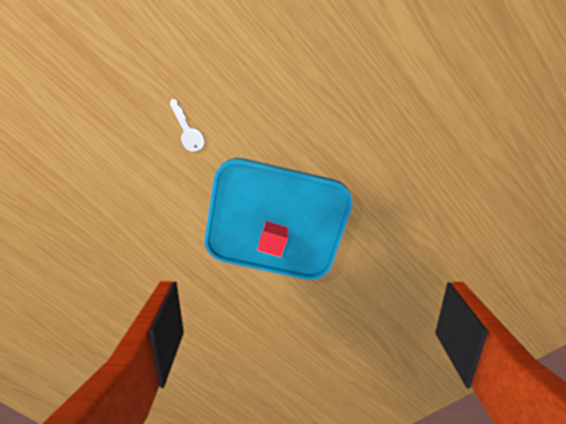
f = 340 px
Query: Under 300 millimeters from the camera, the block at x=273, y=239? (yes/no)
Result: No.
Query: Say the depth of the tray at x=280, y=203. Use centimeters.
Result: About 39.9 centimeters from the camera.
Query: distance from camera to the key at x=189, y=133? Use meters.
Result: Estimated at 0.368 meters.
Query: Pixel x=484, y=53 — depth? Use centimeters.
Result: Somewhere near 33.1 centimeters.
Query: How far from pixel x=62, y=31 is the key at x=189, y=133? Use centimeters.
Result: Around 15.3 centimeters.
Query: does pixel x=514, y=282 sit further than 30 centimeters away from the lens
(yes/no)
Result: Yes.
